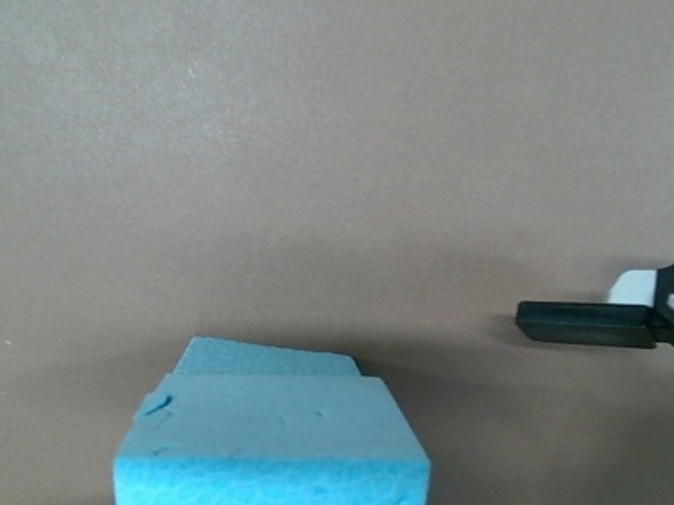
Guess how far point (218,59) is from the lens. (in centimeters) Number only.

22.3

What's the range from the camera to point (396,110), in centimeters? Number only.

23.2

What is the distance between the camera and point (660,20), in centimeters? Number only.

24.1

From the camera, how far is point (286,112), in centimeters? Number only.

22.7

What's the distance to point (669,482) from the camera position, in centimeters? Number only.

25.7

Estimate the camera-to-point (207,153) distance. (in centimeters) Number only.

22.5

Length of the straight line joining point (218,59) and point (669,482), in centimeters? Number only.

24.0

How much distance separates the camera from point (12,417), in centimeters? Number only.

22.3

